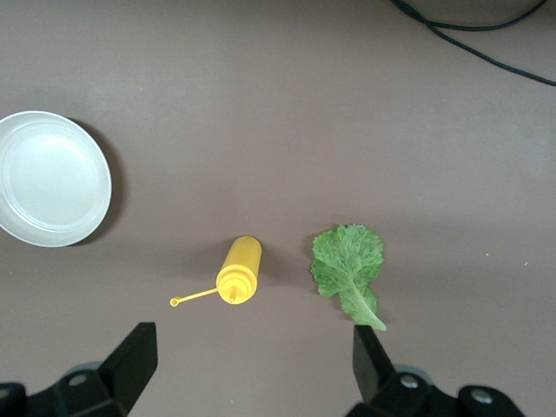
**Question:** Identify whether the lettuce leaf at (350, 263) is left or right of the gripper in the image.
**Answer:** right

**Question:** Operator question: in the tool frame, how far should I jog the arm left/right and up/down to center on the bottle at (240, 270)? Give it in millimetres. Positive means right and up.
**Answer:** (-32, -34)

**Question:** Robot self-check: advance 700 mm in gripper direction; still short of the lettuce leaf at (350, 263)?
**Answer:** No.

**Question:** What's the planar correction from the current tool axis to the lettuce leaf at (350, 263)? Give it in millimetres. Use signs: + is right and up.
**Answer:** (119, -60)

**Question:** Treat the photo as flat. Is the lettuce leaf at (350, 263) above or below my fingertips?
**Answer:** Above.

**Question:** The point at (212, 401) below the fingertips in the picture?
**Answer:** Yes.

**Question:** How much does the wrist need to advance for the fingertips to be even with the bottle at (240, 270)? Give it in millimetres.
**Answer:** 215

